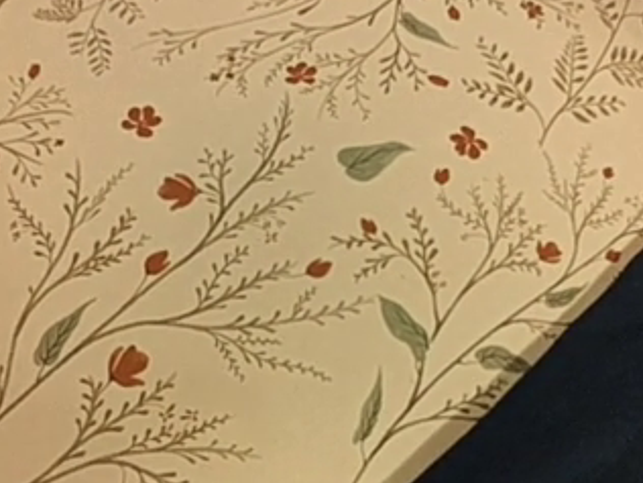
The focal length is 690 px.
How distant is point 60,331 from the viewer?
0.794ft

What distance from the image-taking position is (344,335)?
253 mm

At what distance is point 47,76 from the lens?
0.30 m

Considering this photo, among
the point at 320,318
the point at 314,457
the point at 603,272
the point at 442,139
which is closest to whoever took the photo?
the point at 314,457

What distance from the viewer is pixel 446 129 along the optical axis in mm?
303

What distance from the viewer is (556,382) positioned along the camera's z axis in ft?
0.81

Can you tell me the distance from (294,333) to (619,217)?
0.16m

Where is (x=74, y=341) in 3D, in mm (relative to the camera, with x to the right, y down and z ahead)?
(-90, 35, 241)

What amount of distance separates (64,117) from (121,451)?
0.15m

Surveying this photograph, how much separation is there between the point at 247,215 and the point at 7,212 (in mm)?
99

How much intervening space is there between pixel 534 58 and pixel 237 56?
147 millimetres

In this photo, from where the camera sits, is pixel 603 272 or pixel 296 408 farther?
pixel 603 272

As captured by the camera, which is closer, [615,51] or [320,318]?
[320,318]

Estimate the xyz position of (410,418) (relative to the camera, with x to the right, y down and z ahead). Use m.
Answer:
(0.032, 0.063, 0.241)

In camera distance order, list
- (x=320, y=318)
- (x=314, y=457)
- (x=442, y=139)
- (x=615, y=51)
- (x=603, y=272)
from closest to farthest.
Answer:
1. (x=314, y=457)
2. (x=320, y=318)
3. (x=603, y=272)
4. (x=442, y=139)
5. (x=615, y=51)

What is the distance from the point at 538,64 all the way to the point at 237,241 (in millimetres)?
179

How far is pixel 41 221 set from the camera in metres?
0.26

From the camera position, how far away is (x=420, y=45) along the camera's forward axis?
0.33 meters

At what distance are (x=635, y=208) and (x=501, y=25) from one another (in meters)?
0.12

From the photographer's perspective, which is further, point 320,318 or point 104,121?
point 104,121

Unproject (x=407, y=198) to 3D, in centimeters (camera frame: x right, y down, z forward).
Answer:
(3.5, -1.8, 28.4)

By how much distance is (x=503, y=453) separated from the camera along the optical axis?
0.23 m

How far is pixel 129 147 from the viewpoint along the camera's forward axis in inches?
11.11
